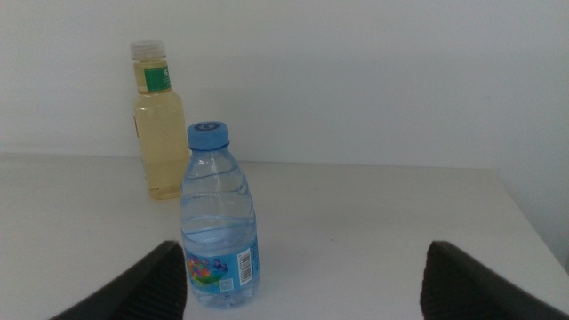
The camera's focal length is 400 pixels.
Q1. What depth would a depth sensor at the camera report for point (496,24) in centimetres? Tell me briefly.
A1. The photo places point (496,24) at a depth of 53.6 cm.

Q2. What depth would a depth sensor at the camera report for point (435,69) in centimetres? Tell me briefly.
A2. The photo places point (435,69) at a depth of 57.1 cm.

Q3. What depth would a depth sensor at the camera report for point (466,228) in centimetres? Tell me briefly.
A3. The photo places point (466,228) at a depth of 46.9 cm.

Q4. What depth would a depth sensor at the camera report for point (34,143) in centimetres? Tell me briefly.
A4. The photo places point (34,143) at a depth of 73.3 cm.

Q5. What depth would a depth sensor at the camera report for point (67,233) in centimetres? Tell me briefly.
A5. The photo places point (67,233) at a depth of 47.8 cm.

Q6. What depth would a depth sensor at the camera report for point (157,266) in centimetres? Tell me briefly.
A6. The photo places point (157,266) at a depth of 9.7 cm.

Q7. depth from camera for point (31,140)
I need it in centimetres. Answer in a sentence.
A7. Seen from the camera, point (31,140) lies at a depth of 73.1 cm.

Q8. Quick check: how far is point (31,140) from point (466,228) in centimetres? Tell me briefly.
A8. As the crow flies, point (31,140) to point (466,228) is 72.7 cm.

